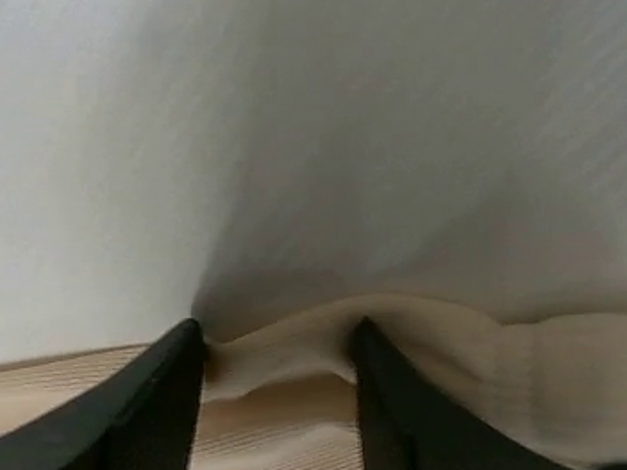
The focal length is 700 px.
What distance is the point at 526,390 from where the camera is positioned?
142mm

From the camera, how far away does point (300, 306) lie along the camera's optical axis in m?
0.143

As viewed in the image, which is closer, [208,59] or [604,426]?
[208,59]

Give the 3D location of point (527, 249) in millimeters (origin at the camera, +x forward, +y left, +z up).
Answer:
(132, -40, -3)

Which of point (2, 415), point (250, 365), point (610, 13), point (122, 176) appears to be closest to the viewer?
point (610, 13)

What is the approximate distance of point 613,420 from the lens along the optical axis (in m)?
0.140

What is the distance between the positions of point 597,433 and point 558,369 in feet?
0.052

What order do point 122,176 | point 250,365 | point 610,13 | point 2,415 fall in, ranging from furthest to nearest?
point 2,415 → point 250,365 → point 122,176 → point 610,13

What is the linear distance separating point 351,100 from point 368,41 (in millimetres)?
10

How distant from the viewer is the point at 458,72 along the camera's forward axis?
10.9cm

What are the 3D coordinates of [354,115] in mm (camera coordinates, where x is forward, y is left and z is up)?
(114, -7, 19)

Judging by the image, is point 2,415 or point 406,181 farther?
point 2,415

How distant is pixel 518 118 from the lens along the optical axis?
0.114m

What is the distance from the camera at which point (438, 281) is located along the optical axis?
0.453ft

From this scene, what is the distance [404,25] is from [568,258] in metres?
0.058

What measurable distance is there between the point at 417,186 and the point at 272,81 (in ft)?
0.104

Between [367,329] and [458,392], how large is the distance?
0.081 ft

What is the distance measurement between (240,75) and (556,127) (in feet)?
0.170

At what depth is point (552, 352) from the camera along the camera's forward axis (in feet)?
0.460

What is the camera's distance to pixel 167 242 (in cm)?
13.2

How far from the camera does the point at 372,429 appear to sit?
4.24 inches

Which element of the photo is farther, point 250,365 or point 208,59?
point 250,365

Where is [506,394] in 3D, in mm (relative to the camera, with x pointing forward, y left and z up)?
(142, -39, -33)
